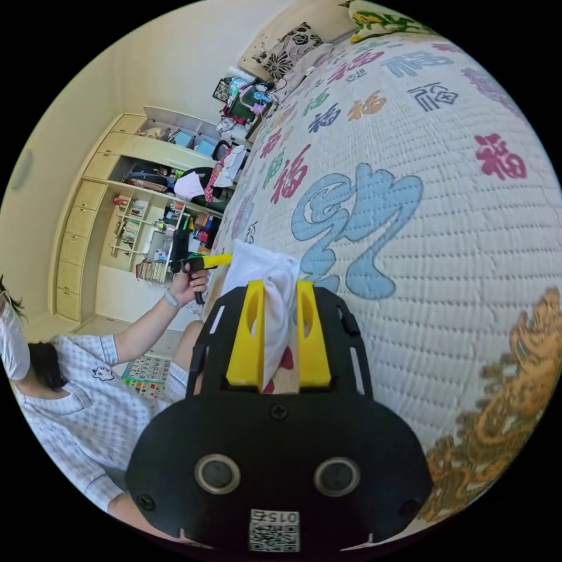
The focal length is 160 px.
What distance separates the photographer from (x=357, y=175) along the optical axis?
112 mm

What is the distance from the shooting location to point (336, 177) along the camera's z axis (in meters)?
0.134

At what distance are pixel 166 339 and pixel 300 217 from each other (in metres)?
2.658

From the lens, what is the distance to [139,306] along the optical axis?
1.904 m

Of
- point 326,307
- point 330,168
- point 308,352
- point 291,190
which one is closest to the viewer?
point 308,352

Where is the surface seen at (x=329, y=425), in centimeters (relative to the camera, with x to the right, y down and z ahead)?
(1.5, 4.5, 4.0)

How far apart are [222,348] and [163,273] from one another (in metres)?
2.174

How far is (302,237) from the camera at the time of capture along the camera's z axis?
16.2 centimetres

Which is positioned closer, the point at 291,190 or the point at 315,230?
the point at 315,230

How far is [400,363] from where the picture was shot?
66 mm

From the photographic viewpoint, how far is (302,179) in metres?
0.184

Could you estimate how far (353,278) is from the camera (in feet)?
0.339

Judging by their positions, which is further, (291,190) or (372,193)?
(291,190)

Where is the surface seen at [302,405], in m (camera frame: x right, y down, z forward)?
(0.007, 0.040, 0.046)

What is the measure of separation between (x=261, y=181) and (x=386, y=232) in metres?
0.355

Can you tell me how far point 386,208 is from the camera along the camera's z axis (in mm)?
89

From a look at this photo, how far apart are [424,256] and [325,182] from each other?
4.89 inches

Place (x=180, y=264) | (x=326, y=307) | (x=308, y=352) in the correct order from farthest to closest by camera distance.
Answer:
(x=180, y=264), (x=326, y=307), (x=308, y=352)

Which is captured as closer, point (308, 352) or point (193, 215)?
point (308, 352)

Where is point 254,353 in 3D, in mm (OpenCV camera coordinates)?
(-12, 30, 69)

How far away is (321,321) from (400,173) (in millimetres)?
114

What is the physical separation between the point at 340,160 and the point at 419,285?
143mm

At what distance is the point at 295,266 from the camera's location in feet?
0.519
